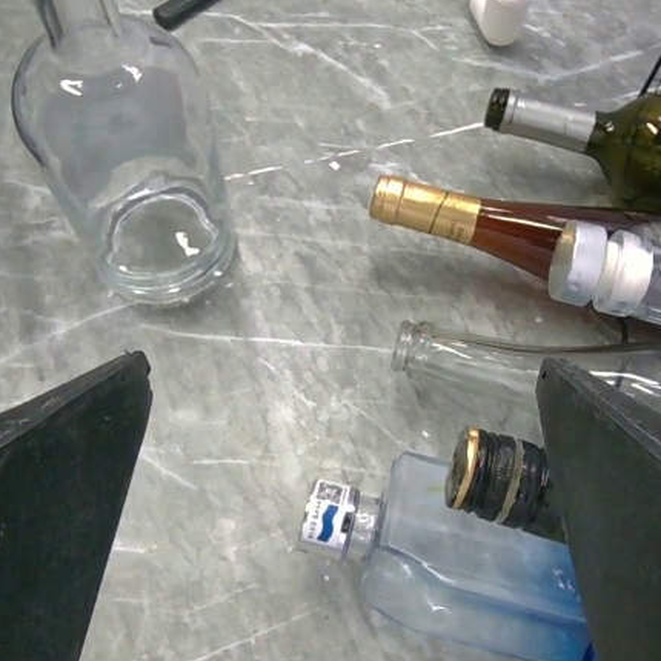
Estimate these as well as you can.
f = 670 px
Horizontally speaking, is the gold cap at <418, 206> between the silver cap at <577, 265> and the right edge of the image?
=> No.
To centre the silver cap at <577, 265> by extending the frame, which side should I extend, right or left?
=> Right.
